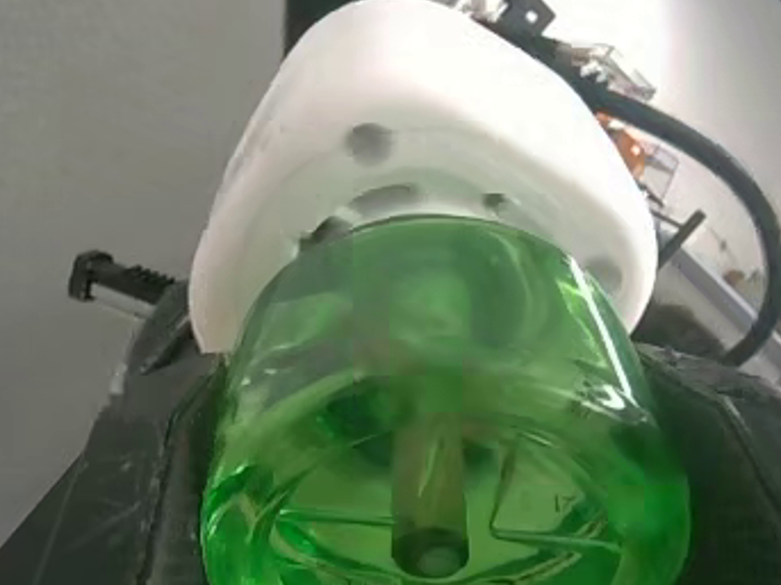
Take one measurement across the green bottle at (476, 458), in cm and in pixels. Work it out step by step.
Real size ~ 4.0 cm
Opposite edges: (215, 458), (675, 458)
Size in pixels = 675 - 215 = 460 px
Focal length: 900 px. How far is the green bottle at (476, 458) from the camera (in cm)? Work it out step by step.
Depth = focal length * real size / size in pixels = 900 * 4.0 / 460 = 7.8 cm
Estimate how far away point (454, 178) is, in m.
0.105
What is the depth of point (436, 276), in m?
0.087
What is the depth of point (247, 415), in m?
0.080
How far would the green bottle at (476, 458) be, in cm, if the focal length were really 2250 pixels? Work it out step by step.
Depth = focal length * real size / size in pixels = 2250 * 4.0 / 460 = 19.6 cm
